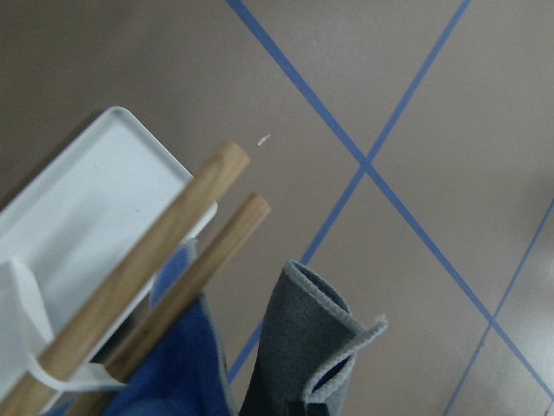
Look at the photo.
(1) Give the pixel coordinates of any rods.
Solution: <159, 241>
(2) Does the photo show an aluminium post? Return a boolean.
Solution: false
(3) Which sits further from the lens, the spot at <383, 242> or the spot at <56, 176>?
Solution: the spot at <383, 242>
